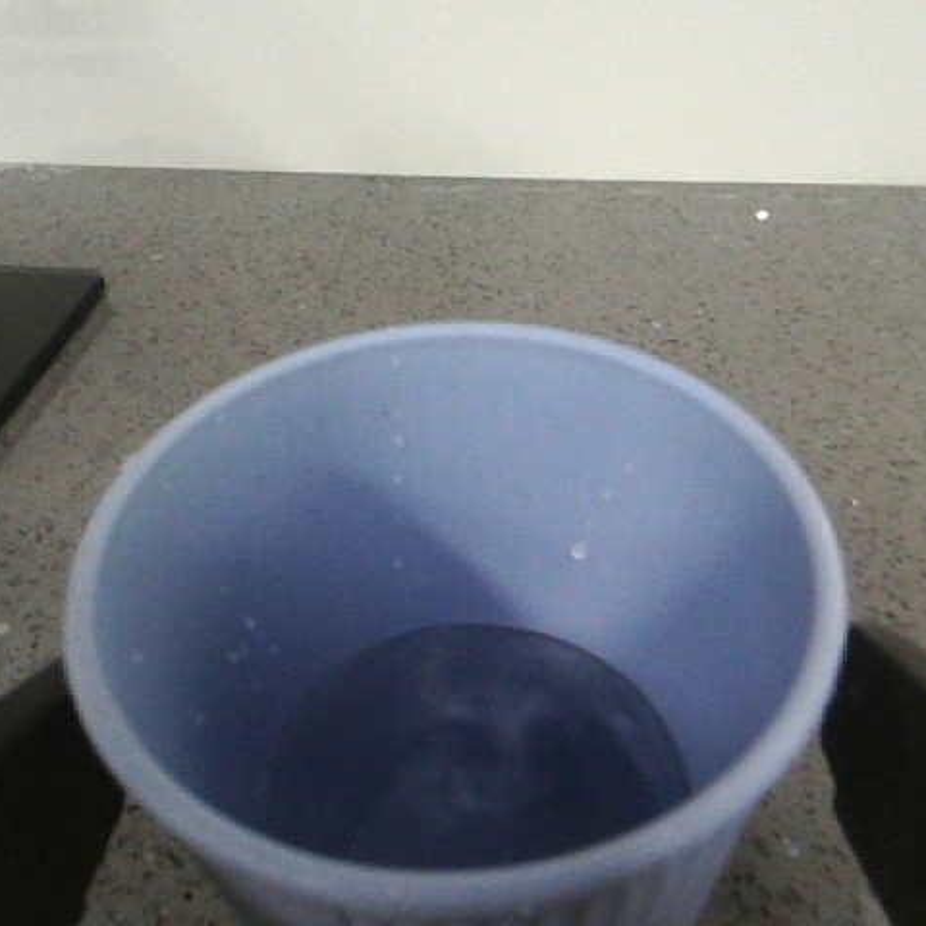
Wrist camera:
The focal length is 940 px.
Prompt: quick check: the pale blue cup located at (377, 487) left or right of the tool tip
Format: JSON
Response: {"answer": "left"}

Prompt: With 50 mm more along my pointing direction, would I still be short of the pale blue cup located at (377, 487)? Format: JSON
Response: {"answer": false}

